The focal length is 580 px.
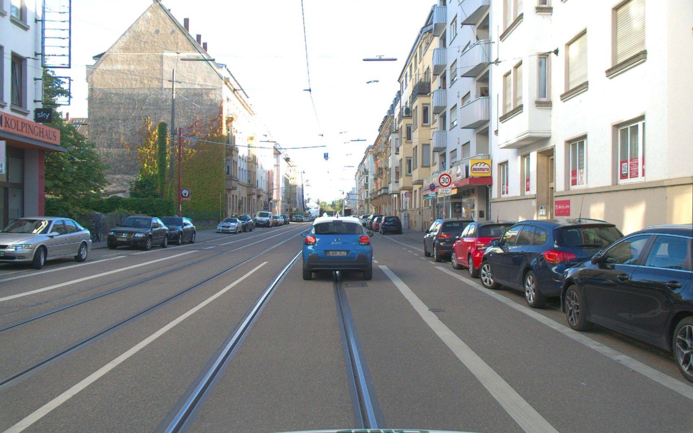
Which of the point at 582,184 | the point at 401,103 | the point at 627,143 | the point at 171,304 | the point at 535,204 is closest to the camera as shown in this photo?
the point at 171,304

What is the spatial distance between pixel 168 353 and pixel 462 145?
102 feet

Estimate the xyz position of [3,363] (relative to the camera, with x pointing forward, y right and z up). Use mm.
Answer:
(6087, -3644, -1498)

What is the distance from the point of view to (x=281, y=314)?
358 inches

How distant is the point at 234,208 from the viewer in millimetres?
70923

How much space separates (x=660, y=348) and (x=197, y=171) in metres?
60.9

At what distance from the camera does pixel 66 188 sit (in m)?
28.7

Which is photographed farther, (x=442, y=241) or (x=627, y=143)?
(x=442, y=241)

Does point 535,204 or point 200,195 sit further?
point 200,195

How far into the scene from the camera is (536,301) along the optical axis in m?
10.2

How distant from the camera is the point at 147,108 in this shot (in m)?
64.0

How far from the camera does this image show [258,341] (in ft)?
23.6

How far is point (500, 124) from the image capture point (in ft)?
80.5

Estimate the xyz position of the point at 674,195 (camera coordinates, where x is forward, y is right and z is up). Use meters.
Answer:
(13.26, 7.34, 0.37)

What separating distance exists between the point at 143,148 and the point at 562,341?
62641mm

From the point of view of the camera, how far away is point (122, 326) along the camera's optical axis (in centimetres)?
802

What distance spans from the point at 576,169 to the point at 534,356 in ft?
46.2

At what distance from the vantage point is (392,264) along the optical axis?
18514 mm

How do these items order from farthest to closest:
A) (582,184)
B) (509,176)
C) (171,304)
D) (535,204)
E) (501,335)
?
1. (509,176)
2. (535,204)
3. (582,184)
4. (171,304)
5. (501,335)

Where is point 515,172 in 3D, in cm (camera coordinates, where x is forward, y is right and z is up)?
(2511, 707, 166)

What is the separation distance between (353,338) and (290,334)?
2.72 feet

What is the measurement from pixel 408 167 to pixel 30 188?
39.6m

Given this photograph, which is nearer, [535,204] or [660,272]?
[660,272]
